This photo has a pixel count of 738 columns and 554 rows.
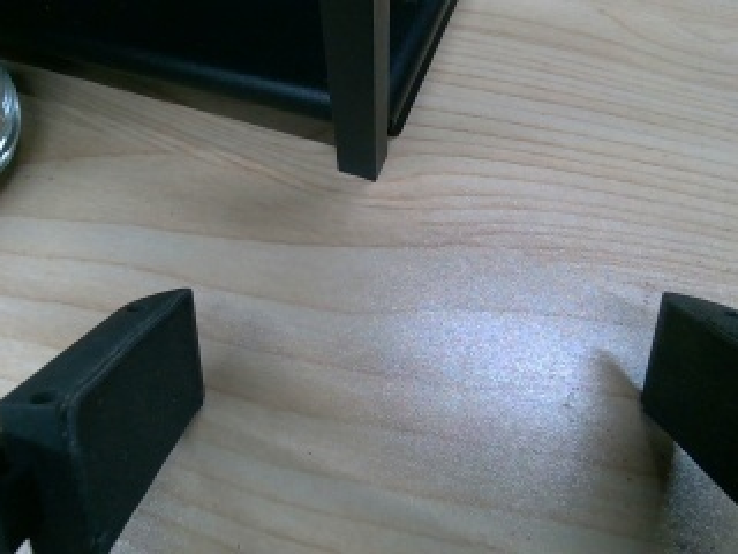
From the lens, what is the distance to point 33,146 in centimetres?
17.3

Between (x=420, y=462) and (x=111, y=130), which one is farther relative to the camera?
(x=111, y=130)

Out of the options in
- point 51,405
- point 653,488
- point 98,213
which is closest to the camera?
point 51,405

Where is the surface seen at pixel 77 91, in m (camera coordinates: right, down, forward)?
(-0.105, -0.067, 0.182)

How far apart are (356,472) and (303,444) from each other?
1.6 centimetres

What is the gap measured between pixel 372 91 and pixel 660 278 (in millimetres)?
99

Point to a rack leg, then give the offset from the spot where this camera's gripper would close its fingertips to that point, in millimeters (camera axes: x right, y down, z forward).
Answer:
(358, 86), offset (-13, -55, 16)

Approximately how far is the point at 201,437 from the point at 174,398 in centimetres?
5.2

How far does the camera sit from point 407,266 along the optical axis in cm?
15.0

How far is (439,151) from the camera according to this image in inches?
6.49

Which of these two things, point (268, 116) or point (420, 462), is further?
point (268, 116)

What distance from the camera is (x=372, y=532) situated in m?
0.125

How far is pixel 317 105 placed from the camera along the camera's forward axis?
5.98 inches

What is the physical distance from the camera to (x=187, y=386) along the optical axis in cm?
9.3

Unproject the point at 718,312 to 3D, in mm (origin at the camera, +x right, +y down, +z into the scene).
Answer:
(60, 6, 85)

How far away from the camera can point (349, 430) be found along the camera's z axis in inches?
5.26

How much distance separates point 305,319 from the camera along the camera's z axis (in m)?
0.145

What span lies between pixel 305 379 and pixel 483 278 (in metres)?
0.059
